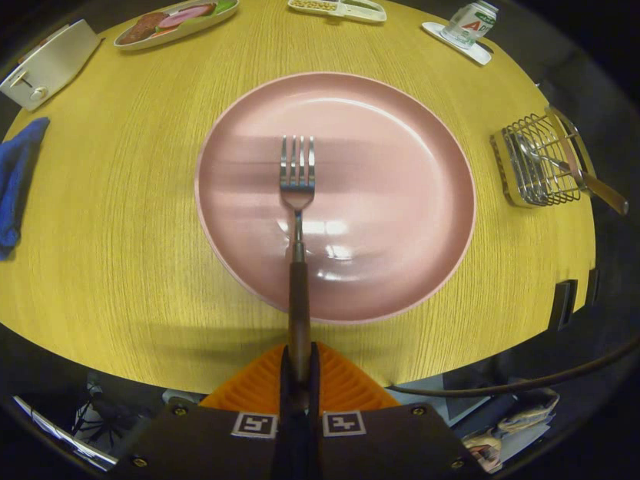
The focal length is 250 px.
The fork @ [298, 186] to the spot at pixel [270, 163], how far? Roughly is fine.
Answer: 0.03 m
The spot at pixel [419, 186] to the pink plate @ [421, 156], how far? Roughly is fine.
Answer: 0.03 m
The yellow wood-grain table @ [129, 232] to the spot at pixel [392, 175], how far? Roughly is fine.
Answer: 0.21 m
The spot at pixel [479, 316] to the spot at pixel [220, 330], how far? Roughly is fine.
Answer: 0.23 m
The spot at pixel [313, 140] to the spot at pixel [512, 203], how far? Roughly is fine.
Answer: 0.23 m
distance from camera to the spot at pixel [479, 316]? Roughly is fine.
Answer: 0.19 m
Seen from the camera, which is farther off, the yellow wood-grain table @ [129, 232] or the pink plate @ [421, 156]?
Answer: the pink plate
